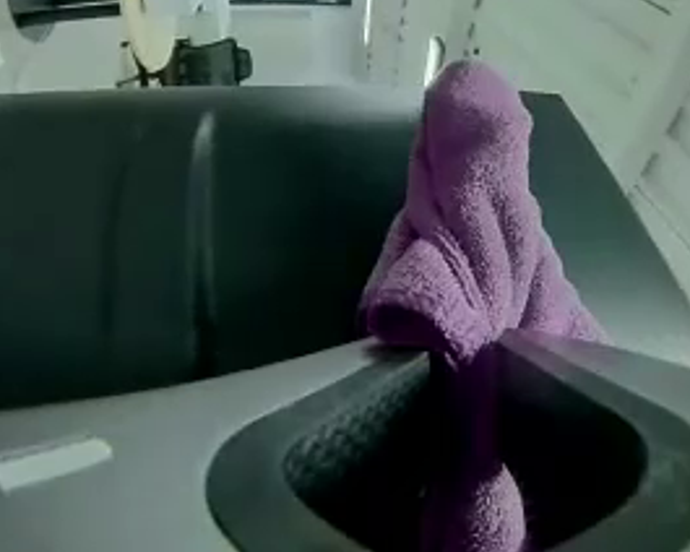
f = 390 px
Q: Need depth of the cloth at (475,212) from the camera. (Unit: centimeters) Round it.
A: 11 cm.
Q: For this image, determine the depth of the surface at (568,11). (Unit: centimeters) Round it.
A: 143 cm.
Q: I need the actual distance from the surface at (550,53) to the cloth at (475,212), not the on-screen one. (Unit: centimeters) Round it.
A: 219 cm.
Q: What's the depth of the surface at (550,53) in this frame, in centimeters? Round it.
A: 167 cm.
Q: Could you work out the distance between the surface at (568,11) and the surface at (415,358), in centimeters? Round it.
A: 214 cm.
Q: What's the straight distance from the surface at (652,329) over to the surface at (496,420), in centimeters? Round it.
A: 11 cm.
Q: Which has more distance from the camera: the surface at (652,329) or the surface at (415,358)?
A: The surface at (652,329).
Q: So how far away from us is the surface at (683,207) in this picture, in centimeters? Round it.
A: 118 cm.
